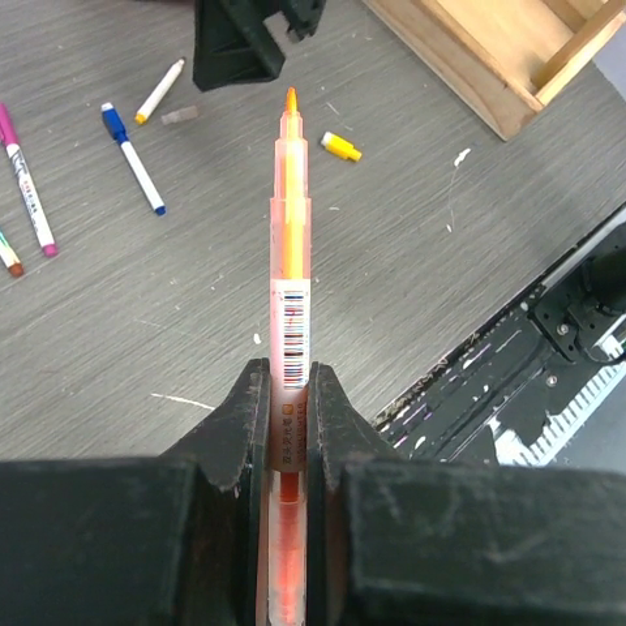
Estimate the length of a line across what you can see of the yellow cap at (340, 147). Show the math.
Real size ≈ 4.2 cm
Edge pixels: (322, 138), (360, 157)
Size in pixels = √((360 - 322)² + (157 - 138)²) = 42 px
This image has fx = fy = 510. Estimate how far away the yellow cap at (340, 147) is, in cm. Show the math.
Distance from the camera = focal length × real size / size in pixels = 510 × 4.2 / 42 = 51.0 cm
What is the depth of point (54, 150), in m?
0.431
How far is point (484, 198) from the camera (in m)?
0.546
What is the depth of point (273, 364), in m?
0.126
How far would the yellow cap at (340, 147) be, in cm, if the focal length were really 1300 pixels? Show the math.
Distance from the camera = focal length × real size / size in pixels = 1300 × 4.2 / 42 = 130.0 cm
